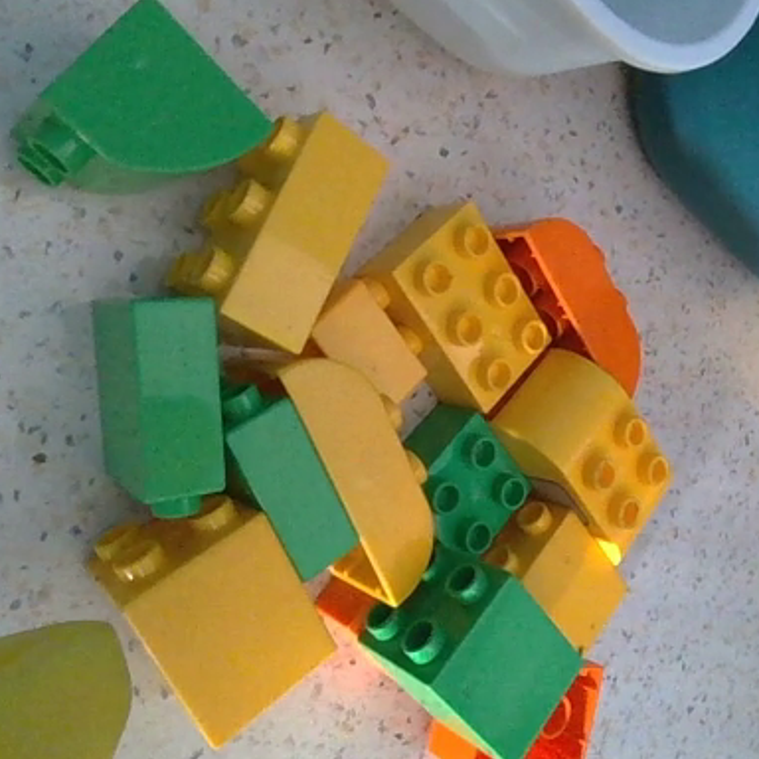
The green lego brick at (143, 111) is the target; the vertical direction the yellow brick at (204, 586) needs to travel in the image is up.
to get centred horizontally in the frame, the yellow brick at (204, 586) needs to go right.
